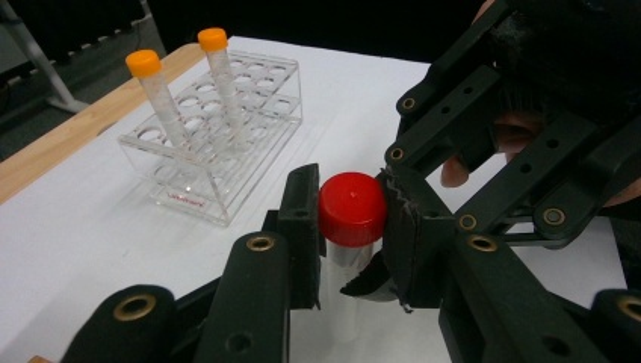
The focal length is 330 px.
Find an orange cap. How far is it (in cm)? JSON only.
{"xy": [142, 61], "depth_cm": 22.3}
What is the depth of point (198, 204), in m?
0.282
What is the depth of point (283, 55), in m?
0.490
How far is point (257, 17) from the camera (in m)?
1.172
